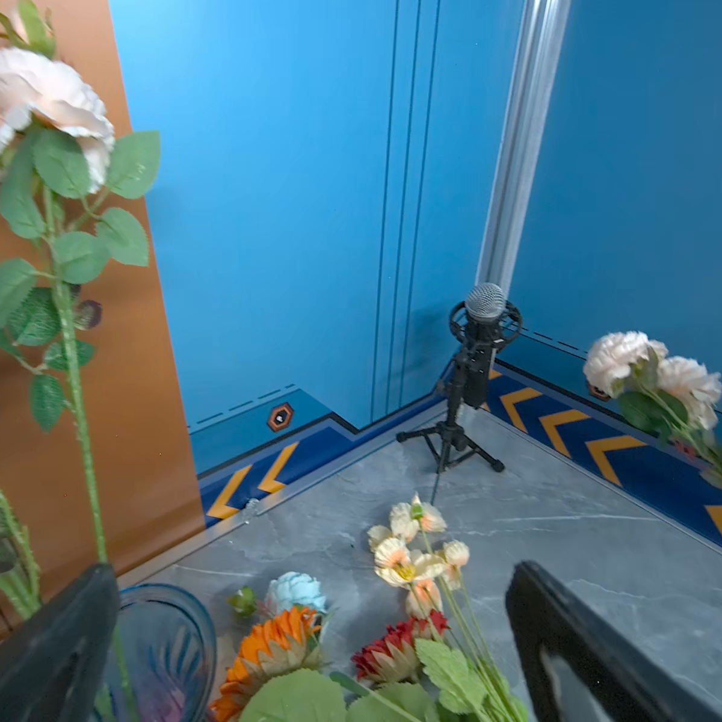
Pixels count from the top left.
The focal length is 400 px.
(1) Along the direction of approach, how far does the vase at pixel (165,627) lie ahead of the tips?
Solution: 9.3cm ahead.
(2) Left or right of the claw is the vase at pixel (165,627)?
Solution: Left!
